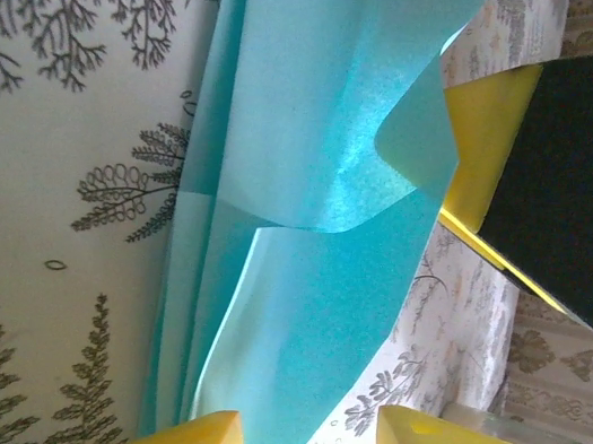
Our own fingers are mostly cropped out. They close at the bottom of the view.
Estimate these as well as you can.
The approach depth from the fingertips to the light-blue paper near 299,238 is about 0.03 m.
